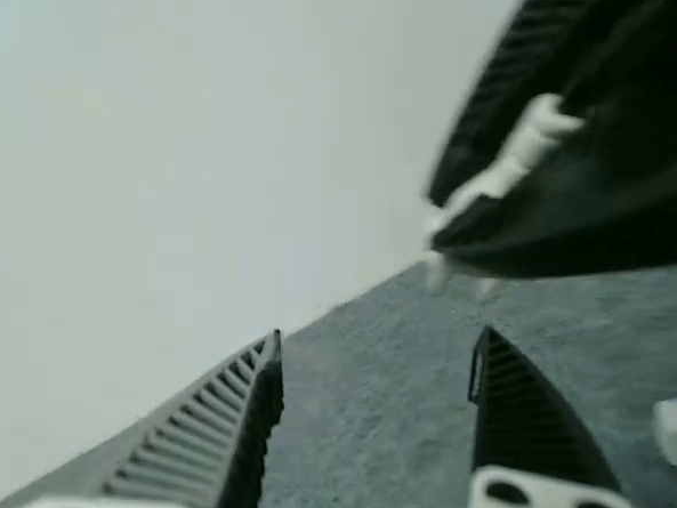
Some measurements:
[request] Depth-wise, the surface at (48, 252) or the surface at (252, 364): which comes first?
[reply] the surface at (252, 364)
[request] Tell me the distance between the surface at (48, 252) and the surface at (252, 364). (Unit: centimetres) Spell it out.
[reply] forty-three centimetres
[request] What distance separates the surface at (138, 234) from the camera in centimetres? Spell it out.
[reply] forty-eight centimetres
[request] Estimate the distance between the camera and the surface at (234, 15). (Unit: centimetres) Spell it out.
[reply] forty-four centimetres
[request] Between the surface at (95, 134) and the surface at (138, 234), what's the distance in centimetres? Spell it out.
[reply] ten centimetres
[request] Is the surface at (95, 134) less than 90 centimetres from the camera? Write 1 for yes and 0 for no.
[reply] 1
